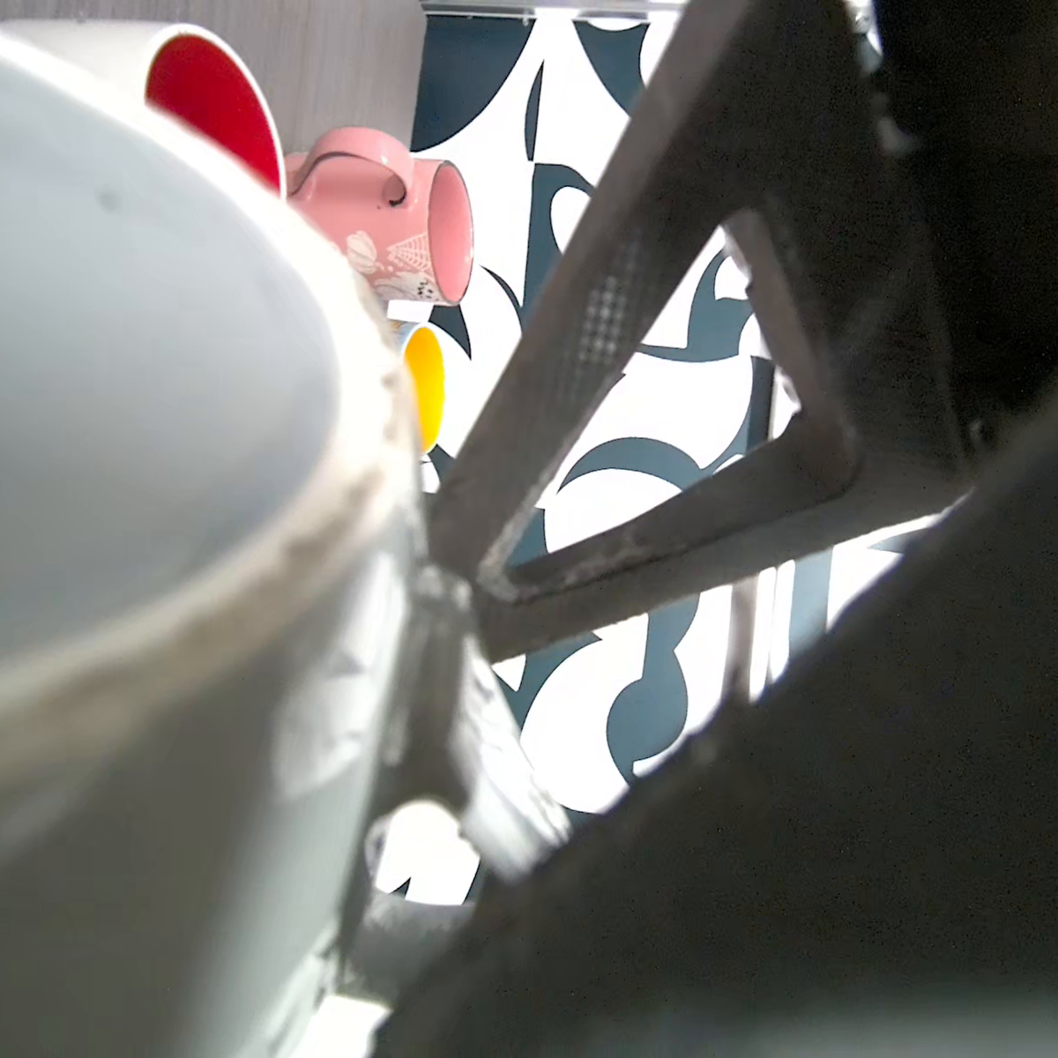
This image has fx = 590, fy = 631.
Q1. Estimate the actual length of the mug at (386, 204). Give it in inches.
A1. Around 5.1 inches.

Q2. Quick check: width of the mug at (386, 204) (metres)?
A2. Around 0.087 metres.

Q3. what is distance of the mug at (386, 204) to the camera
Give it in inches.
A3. Around 14.8 inches.

